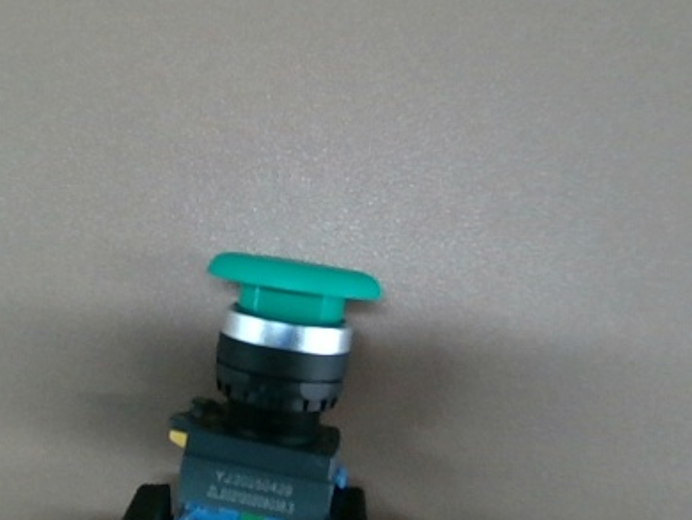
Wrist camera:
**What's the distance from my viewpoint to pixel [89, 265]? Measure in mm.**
170

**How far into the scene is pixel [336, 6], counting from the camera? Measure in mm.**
174

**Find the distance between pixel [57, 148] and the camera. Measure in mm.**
171

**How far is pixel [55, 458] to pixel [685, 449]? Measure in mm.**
154

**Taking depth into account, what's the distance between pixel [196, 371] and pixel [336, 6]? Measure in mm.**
98

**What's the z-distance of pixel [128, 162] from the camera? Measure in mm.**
171

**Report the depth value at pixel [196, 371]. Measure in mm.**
168

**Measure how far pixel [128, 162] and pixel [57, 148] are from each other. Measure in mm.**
19

